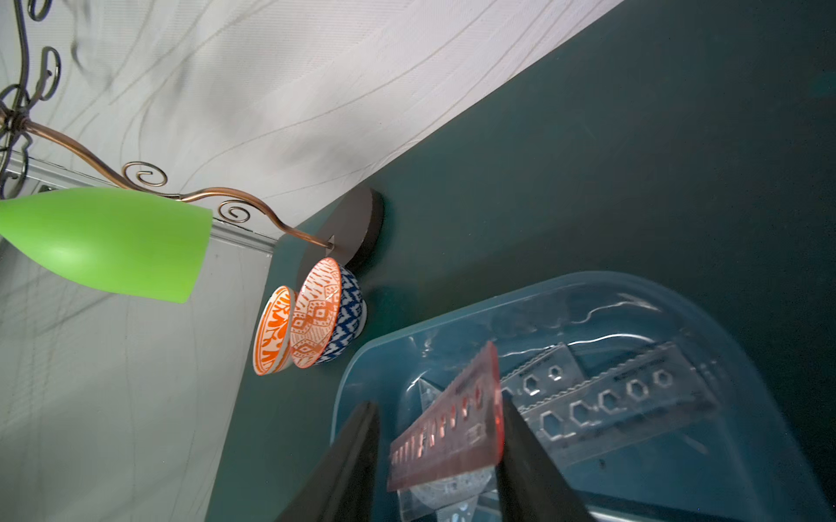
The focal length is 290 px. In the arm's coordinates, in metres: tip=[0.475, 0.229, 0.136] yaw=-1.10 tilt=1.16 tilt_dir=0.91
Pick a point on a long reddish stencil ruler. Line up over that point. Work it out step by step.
Long reddish stencil ruler: pixel (445, 434)
Going straight down, the gripper lands at: (459, 427)
Gap right in the picture ≈ -0.012 m
Gap up in the picture ≈ -0.003 m
Picture right, in the arm's axes = (cos(yaw), sin(yaw)) = (cos(-1.10), sin(-1.10)) = (0.454, -0.891)
Picture up, in the arm's axes = (-sin(yaw), cos(yaw)) = (0.891, 0.454)
Move = gap right × picture right + gap up × picture up = -0.012 × (0.454, -0.891) + (-0.003) × (0.891, 0.454) = (-0.008, 0.009) m
Target = tip + move = (0.475, 0.229) + (-0.008, 0.009) = (0.467, 0.238) m
Length of the move = √((-0.008)² + 0.009²) = 0.012 m
Lined up before moving (within 0.02 m)? 0.012 < 0.02, so yes
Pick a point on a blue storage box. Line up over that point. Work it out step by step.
Blue storage box: pixel (407, 334)
Going straight down, the gripper lands at: (459, 427)
Gap right in the picture ≈ -0.084 m
Gap up in the picture ≈ 0.057 m
Picture right, in the arm's axes = (cos(yaw), sin(yaw)) = (cos(-1.10), sin(-1.10)) = (0.454, -0.891)
Picture up, in the arm's axes = (-sin(yaw), cos(yaw)) = (0.891, 0.454)
Move = gap right × picture right + gap up × picture up = -0.084 × (0.454, -0.891) + 0.057 × (0.891, 0.454) = (0.013, 0.101) m
Target = tip + move = (0.475, 0.229) + (0.013, 0.101) = (0.488, 0.330) m
Length of the move = √(0.013² + 0.101²) = 0.102 m
Lined up before moving (within 0.02 m)? 0.102 ≥ 0.02, so no
